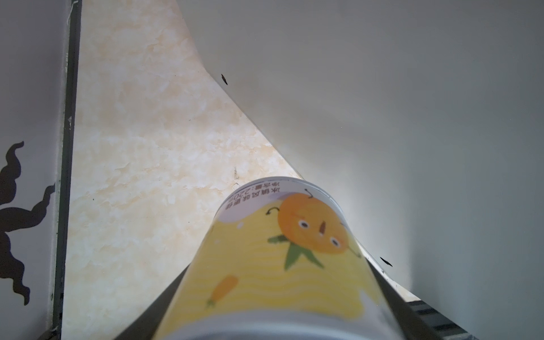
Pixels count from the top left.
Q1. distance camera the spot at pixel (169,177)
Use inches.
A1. Somewhere near 13.8 in.

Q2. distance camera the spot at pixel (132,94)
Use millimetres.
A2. Looks like 363 mm.

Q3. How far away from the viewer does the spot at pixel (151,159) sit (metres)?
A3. The depth is 0.351 m.

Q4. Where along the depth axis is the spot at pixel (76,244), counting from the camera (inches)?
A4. It's roughly 12.8 in from the lens.

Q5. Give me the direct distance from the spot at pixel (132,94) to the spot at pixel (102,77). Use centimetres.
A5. Roughly 6.2 cm.

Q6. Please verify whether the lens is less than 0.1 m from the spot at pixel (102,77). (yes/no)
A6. no

